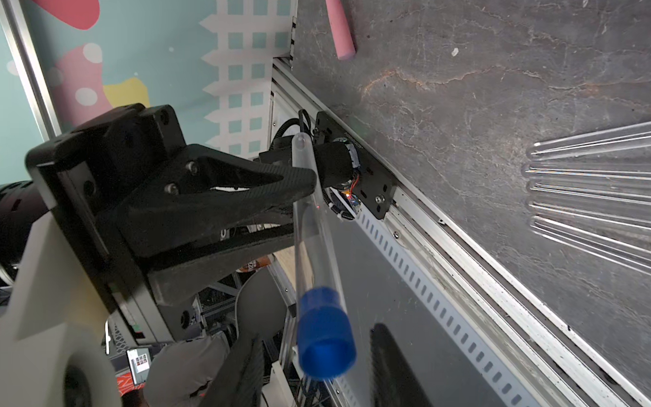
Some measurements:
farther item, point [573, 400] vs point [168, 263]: point [573, 400]
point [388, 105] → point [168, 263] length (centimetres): 34.4
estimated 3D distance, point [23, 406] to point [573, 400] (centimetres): 38.9
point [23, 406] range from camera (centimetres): 7.3
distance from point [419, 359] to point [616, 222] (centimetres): 31.1
